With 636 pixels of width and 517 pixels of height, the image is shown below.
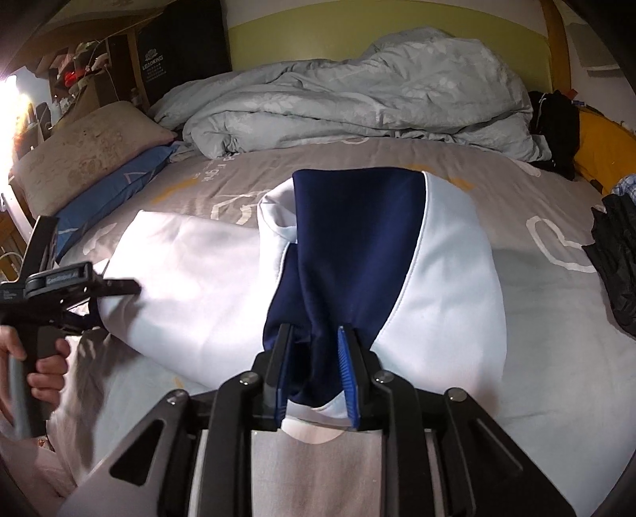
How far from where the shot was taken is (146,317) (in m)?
0.17

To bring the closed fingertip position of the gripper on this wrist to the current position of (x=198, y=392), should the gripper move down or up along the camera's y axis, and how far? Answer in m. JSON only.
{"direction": "down", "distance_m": 0.061}

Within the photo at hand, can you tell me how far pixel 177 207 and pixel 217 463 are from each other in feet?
1.65

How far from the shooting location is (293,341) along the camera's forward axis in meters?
0.11

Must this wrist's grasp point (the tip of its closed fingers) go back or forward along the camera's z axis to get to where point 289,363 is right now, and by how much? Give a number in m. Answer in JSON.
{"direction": "back", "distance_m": 0.038}

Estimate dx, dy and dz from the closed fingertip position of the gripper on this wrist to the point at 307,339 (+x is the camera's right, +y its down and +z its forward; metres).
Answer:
(-0.005, -0.001, -0.010)

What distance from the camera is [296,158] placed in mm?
524

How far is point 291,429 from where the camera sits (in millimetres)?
129

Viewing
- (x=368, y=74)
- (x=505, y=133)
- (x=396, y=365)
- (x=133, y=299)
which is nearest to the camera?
(x=396, y=365)

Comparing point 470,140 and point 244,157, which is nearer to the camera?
point 470,140

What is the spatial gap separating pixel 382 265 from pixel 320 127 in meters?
0.54

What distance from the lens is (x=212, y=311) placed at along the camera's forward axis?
17.4 cm

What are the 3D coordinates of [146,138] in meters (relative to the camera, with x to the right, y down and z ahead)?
(-0.630, -0.484, 0.644)

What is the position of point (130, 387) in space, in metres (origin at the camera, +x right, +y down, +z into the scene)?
(-0.174, 0.111, 0.158)

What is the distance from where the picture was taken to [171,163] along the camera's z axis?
759 millimetres

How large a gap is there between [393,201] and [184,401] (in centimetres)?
14.7

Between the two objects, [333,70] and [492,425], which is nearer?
[492,425]

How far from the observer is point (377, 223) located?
0.14 m

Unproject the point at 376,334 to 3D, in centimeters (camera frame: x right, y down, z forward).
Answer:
(3.0, 3.3, 11.8)

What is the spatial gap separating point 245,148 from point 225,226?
1.572 ft

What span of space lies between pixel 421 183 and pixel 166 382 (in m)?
0.25

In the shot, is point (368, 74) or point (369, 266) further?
point (368, 74)

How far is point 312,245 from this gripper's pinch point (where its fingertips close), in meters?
0.05

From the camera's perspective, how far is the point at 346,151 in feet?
1.64

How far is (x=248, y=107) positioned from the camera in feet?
1.76

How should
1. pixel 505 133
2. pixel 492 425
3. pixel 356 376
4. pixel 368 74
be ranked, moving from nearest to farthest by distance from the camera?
pixel 492 425, pixel 356 376, pixel 505 133, pixel 368 74

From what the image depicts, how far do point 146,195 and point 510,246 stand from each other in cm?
82.2
